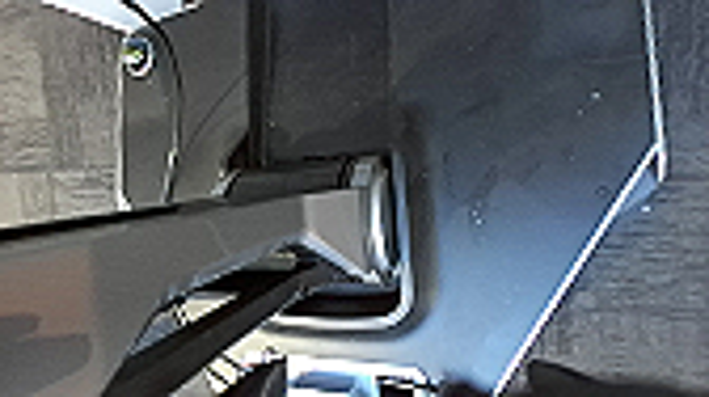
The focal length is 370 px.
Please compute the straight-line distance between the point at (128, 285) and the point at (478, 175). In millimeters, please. about 332 millimeters
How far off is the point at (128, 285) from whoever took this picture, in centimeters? about 12.9 centimeters
